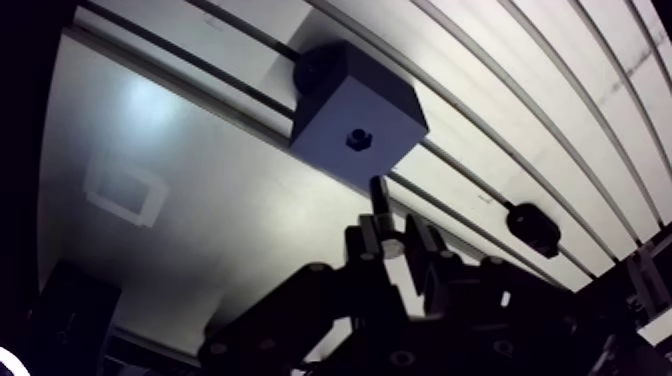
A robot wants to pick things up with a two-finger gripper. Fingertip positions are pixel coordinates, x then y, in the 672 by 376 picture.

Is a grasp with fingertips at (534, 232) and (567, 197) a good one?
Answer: No

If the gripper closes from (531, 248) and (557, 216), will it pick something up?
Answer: Yes

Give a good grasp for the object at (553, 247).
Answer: [[516, 247], [562, 213]]

